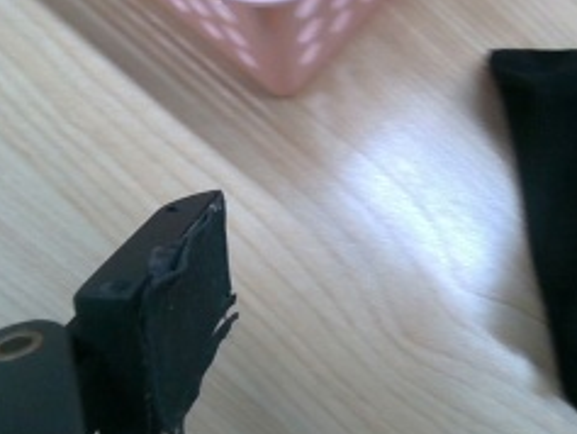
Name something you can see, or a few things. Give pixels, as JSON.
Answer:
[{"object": "basket", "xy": [298, 10]}]

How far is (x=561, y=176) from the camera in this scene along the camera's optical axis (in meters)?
0.168

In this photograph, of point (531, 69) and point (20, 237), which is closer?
point (531, 69)

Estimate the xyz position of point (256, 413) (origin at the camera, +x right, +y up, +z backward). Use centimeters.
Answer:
(-0.9, -6.3, -17.8)

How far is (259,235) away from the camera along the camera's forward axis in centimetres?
18.6

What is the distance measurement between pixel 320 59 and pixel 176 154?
6.1 cm

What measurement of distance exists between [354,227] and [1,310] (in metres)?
0.121

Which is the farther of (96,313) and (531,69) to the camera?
(531,69)

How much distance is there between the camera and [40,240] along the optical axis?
0.638ft

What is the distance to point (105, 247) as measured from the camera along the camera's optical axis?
19.1 cm

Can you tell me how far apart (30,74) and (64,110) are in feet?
0.064

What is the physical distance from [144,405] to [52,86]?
16.2 centimetres

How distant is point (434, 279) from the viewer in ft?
0.580

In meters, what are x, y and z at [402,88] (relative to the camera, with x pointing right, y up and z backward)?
(0.042, 0.047, -0.187)

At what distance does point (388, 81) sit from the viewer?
0.188m

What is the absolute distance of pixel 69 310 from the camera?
0.190m

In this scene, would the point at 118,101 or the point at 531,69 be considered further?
the point at 118,101

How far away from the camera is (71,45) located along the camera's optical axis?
8.00 inches
